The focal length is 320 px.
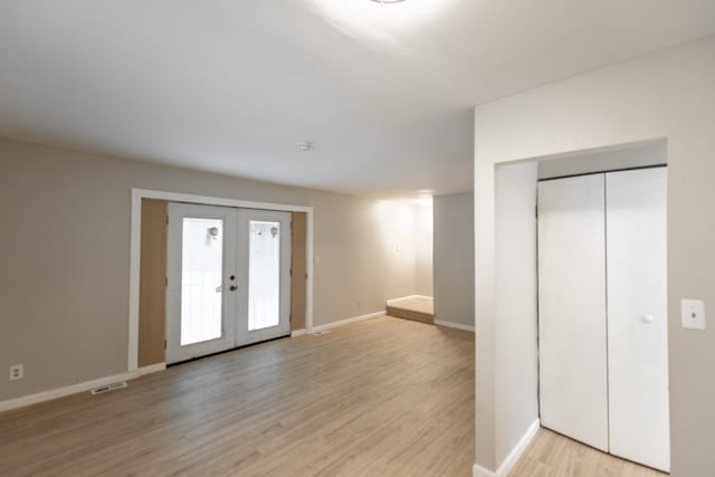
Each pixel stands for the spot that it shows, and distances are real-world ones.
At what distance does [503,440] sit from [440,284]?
4072mm

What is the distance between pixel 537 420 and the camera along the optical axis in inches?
105

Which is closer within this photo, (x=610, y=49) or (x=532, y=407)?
(x=610, y=49)

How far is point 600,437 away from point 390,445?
1.56 metres

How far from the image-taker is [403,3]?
4.06ft

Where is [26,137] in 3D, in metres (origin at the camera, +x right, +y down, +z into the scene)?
(-3.04, -0.92, 2.94)

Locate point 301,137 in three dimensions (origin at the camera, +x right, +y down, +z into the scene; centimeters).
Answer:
(-50, -90, 286)

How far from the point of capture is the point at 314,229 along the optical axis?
18.5 ft

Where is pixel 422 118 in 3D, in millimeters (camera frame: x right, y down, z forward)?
(497, -909, 2434)

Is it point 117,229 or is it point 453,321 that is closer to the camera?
point 117,229

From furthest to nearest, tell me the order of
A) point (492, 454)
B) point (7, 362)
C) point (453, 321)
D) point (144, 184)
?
point (453, 321) > point (144, 184) > point (7, 362) > point (492, 454)

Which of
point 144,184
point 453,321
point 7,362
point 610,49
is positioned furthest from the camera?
point 453,321

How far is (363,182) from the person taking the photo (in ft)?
16.1

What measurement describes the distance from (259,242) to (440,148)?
3.13 meters

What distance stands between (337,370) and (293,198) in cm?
281

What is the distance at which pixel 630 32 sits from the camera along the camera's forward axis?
140 cm

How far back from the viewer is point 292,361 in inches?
167

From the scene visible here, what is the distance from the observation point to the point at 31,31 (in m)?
1.44

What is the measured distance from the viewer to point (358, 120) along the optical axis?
2.46m

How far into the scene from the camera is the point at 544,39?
1.46m

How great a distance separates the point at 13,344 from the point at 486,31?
4.51 m

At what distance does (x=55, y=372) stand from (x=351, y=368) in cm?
306

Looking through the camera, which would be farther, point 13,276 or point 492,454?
point 13,276
